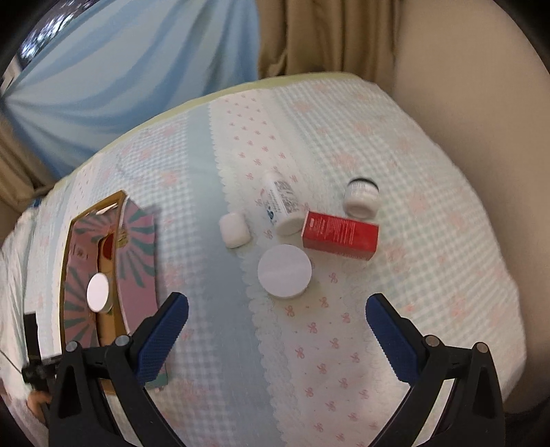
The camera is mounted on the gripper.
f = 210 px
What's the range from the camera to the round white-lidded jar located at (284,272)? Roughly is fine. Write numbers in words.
Two hundred fifty-five millimetres.

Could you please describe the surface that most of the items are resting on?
They are resting on a bed covered with a pale, patterned bedspread.

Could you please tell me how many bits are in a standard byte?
Eight bits

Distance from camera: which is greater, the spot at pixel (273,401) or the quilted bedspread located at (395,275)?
The quilted bedspread located at (395,275).

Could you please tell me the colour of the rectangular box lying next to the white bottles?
The rectangular box is red.

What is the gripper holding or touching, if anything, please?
Nothing, it's empty.

